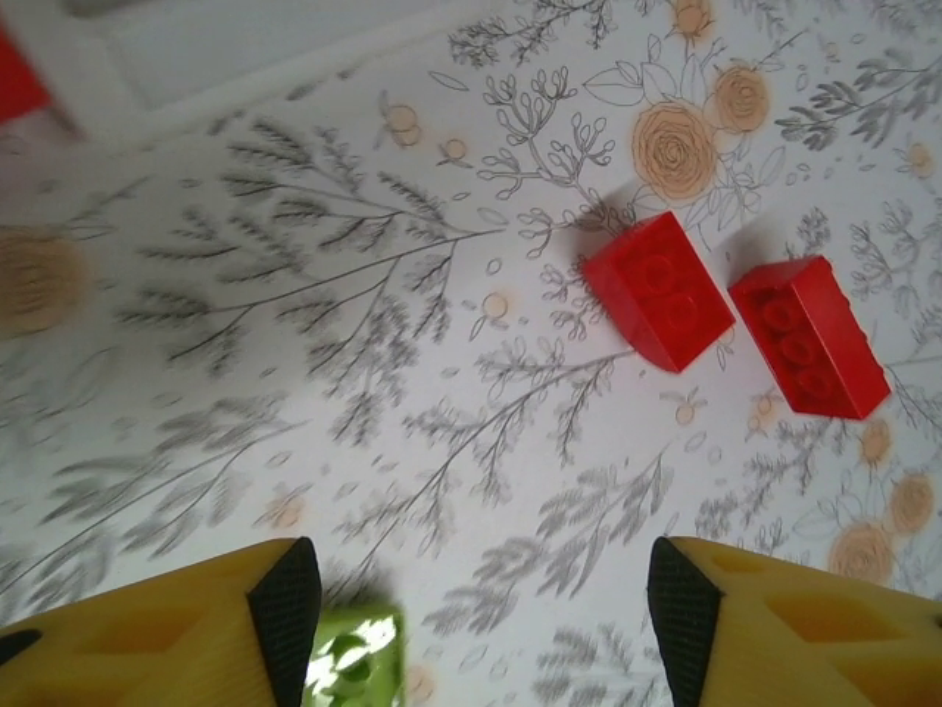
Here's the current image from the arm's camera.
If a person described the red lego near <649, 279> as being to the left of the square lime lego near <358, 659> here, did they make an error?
yes
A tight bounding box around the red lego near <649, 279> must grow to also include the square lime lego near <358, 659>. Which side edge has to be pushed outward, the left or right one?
left
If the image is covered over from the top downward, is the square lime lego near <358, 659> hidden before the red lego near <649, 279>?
no
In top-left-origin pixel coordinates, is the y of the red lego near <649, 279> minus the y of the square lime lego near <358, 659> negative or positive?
negative
